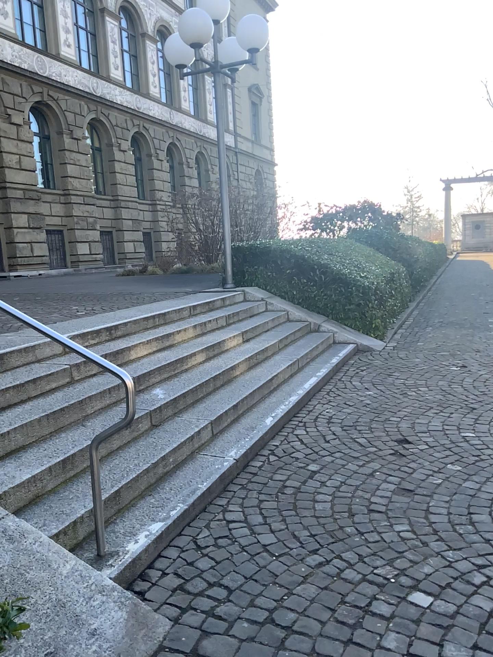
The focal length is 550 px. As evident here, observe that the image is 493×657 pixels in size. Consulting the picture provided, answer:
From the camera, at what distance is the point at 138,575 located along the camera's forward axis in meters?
2.53

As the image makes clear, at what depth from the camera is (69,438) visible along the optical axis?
330 centimetres

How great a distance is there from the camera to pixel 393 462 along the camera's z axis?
3.76 metres

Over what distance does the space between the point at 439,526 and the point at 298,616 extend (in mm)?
1029

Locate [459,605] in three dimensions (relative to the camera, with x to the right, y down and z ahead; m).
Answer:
(0.88, 1.17, 2.25)

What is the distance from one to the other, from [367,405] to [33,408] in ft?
9.46

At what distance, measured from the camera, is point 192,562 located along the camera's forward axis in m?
2.64

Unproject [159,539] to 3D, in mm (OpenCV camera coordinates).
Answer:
(-439, 1109, 2779)

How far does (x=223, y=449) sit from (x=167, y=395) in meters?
0.71

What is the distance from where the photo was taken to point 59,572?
2295mm

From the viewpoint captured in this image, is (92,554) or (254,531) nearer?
(92,554)

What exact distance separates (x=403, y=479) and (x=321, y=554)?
1027 millimetres

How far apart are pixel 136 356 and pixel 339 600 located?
9.58ft

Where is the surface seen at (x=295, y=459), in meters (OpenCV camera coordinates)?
(0.35, 0.98, 3.86)

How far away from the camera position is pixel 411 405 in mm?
4906

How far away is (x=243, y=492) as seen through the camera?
11.0ft

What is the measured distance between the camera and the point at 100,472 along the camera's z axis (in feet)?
10.4

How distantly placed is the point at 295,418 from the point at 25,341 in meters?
2.30

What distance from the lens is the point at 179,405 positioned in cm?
430
